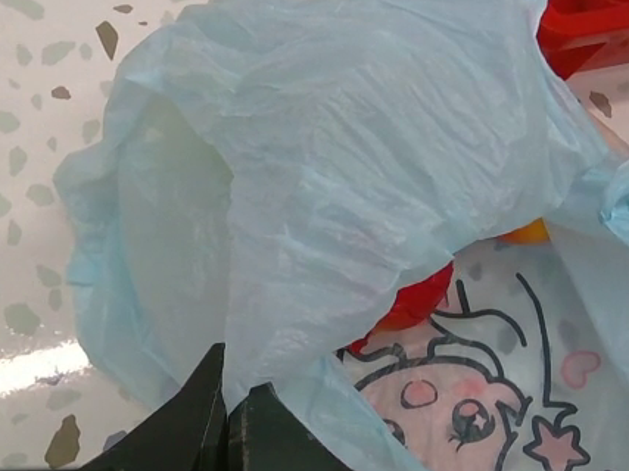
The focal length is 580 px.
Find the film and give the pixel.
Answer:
(332,170)

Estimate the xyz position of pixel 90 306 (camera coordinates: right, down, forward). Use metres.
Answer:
(-0.116, 0.037, 0.288)

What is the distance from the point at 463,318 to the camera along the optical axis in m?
0.33

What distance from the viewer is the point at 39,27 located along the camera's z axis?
1.096 feet

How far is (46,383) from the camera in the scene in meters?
0.28

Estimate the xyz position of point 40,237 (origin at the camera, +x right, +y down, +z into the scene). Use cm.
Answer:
(-14.7, 0.1, 29.7)

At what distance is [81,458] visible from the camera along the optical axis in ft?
0.88

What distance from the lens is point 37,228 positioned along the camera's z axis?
298mm

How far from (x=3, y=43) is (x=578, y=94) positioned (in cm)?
36.1

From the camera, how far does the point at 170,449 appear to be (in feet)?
0.26

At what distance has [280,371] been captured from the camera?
113mm

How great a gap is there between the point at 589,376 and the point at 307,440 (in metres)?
0.29

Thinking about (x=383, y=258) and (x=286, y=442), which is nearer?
(x=286, y=442)

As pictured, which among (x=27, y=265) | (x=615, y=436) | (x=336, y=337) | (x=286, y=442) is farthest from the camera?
(x=615, y=436)

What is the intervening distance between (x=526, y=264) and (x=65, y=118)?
11.04 inches

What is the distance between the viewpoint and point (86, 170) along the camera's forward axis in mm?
290

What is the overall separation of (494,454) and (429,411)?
4.1 centimetres
